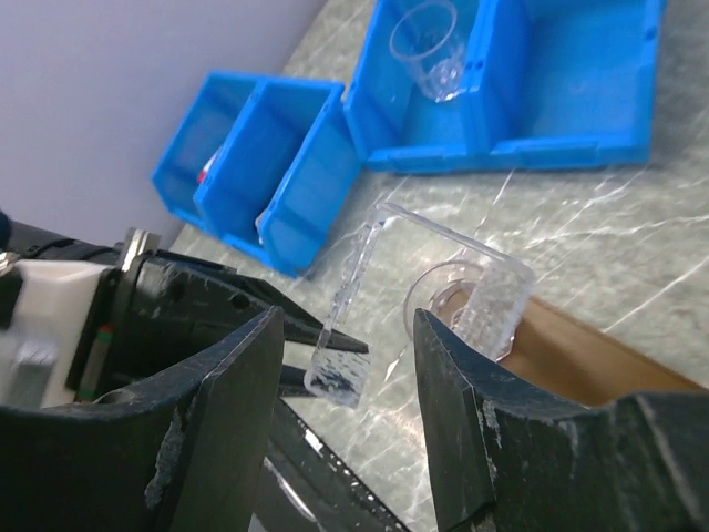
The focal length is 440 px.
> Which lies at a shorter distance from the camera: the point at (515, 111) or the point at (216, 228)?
The point at (515, 111)
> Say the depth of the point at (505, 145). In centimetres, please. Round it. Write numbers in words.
Forty-five centimetres
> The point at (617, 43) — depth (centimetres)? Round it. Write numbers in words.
Forty-eight centimetres
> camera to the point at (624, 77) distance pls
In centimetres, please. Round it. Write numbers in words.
Forty-six centimetres
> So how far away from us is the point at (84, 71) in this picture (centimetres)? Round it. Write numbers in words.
Sixty-three centimetres
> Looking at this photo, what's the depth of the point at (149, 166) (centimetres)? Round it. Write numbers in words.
Seventy-five centimetres
